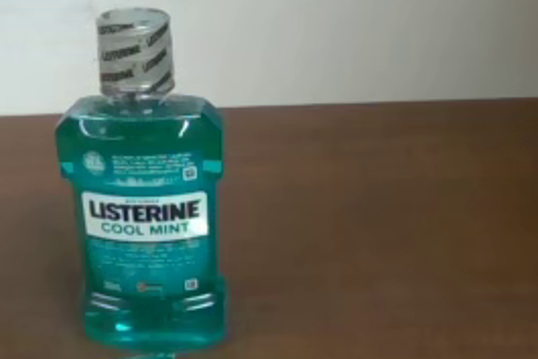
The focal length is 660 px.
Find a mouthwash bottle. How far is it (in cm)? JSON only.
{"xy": [141, 136], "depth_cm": 29.8}
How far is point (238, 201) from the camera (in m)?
0.485
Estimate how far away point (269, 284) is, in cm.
39.9
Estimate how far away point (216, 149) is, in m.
0.311
